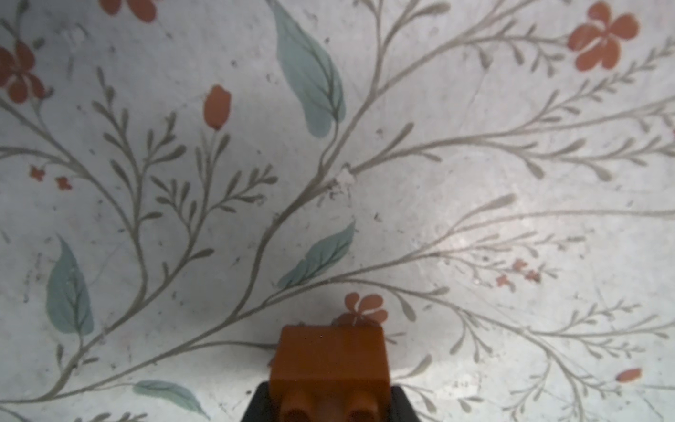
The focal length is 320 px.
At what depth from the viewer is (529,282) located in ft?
0.305

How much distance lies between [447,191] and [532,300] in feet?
0.143

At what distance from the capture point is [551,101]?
0.253 feet

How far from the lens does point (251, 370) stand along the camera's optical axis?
0.105 meters

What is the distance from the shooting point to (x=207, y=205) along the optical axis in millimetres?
87

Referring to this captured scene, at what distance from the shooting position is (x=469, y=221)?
8.7 centimetres

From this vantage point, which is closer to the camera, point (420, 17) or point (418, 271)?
point (420, 17)

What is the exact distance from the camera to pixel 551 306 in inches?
3.76

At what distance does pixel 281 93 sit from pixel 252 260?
44mm

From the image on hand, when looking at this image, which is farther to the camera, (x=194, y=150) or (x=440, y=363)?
(x=440, y=363)

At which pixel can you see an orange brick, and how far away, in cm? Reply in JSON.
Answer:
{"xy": [332, 362], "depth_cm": 8.6}

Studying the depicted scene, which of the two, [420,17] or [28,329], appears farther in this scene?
[28,329]

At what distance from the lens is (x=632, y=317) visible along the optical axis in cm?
9.6

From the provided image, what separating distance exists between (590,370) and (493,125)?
0.086 meters

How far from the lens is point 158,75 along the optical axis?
0.077 m

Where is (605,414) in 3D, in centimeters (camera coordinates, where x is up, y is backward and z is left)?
(-6.7, -10.9, -9.4)

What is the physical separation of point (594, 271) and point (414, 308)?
5.3 cm

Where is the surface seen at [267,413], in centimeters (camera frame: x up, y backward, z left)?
(-4.8, -8.0, 1.8)
